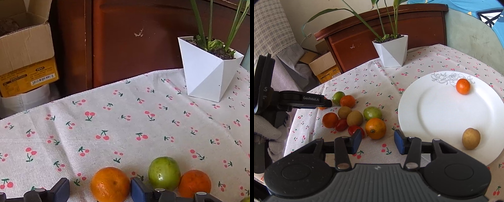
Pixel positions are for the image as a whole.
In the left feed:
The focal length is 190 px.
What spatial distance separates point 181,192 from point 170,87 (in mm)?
186

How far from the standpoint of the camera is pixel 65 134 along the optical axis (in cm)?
19.9

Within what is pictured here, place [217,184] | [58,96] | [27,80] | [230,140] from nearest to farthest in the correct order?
[217,184]
[230,140]
[27,80]
[58,96]

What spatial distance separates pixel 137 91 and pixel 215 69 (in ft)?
0.387

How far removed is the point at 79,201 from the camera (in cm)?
14.1

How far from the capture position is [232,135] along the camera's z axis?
0.229 m

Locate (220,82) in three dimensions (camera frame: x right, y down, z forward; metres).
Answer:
(0.142, -0.033, 0.259)

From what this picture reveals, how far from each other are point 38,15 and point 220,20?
389 mm

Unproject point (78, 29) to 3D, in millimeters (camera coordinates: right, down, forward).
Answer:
(-62, -103, 250)

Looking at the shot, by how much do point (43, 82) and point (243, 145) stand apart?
380 mm

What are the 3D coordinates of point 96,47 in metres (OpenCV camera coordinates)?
(-0.036, -0.072, 0.247)

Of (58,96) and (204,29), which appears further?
(58,96)

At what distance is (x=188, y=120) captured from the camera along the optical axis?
245 millimetres

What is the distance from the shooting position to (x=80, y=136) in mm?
200

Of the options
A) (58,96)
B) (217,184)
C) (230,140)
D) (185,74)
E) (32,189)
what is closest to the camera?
(32,189)

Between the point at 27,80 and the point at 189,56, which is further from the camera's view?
the point at 27,80

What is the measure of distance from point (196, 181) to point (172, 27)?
0.227 metres

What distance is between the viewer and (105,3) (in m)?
0.208

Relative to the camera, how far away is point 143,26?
0.253 meters

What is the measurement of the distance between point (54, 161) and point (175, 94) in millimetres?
203

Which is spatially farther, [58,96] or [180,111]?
[58,96]

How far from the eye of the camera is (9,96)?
1.116 ft

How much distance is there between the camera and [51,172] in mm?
158
